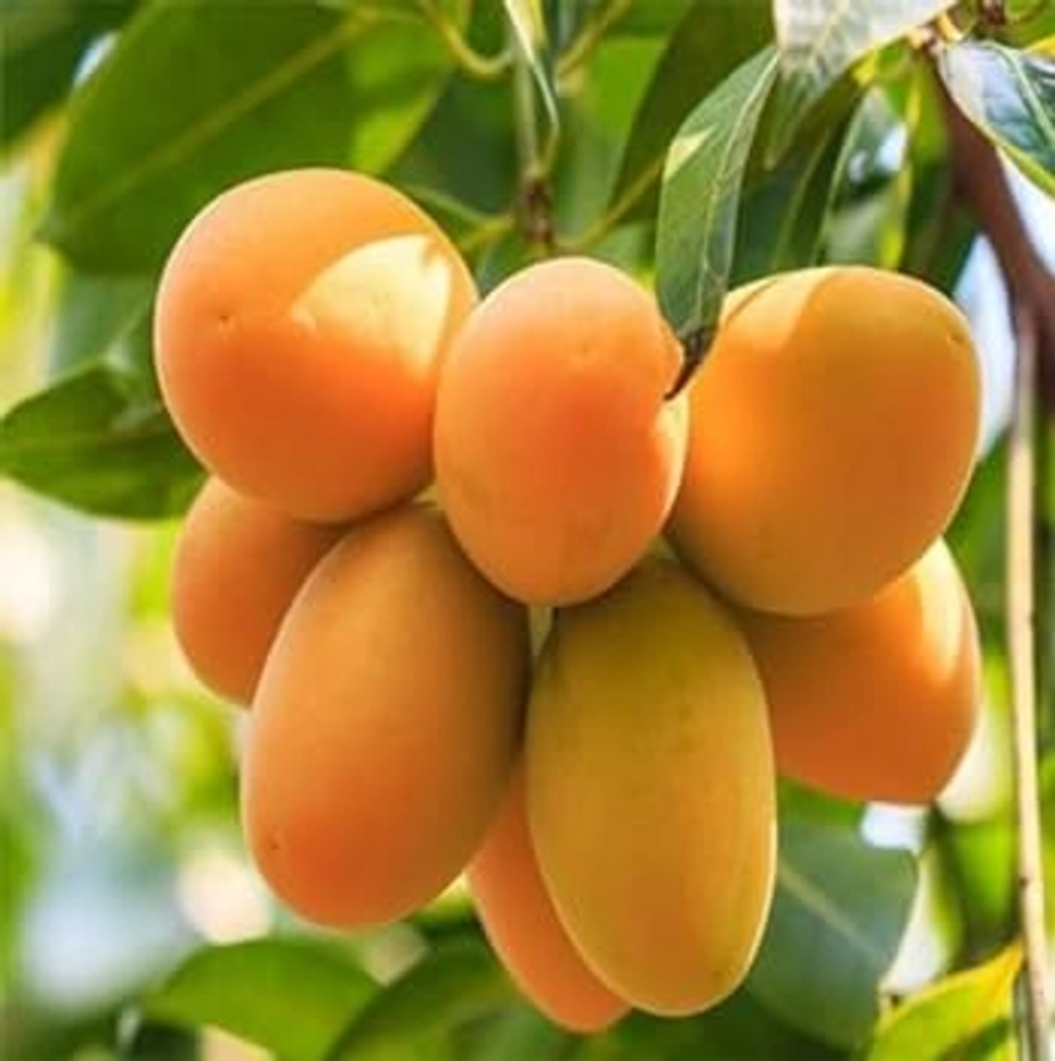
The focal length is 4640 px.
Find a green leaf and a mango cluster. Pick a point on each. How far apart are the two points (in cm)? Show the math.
Green leaf: pixel (705, 200), depth ≈ 74.6 cm
Mango cluster: pixel (555, 540), depth ≈ 73.9 cm
Difference across the image ≈ 6.0 cm
Depth difference = 74.6 − 73.9 = 0.7 cm
Total distance = √(difference across the image² + depth difference²) = √(6.0² + 0.7²) = 6.0 cm
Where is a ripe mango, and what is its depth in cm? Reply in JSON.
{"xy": [654, 790], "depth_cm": 74.3}
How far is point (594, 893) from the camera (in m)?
0.74
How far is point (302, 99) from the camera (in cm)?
103.5
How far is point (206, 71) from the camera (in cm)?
102.5
